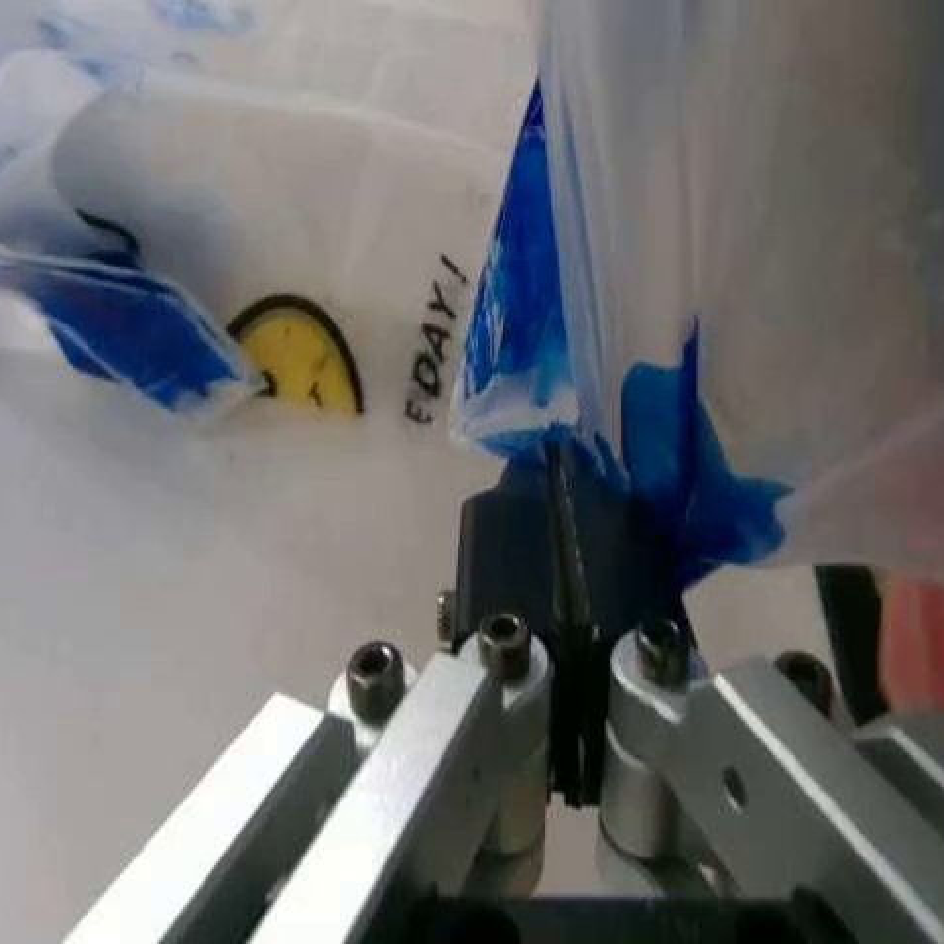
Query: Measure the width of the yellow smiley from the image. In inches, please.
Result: 1.6
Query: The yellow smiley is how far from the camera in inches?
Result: 12.1
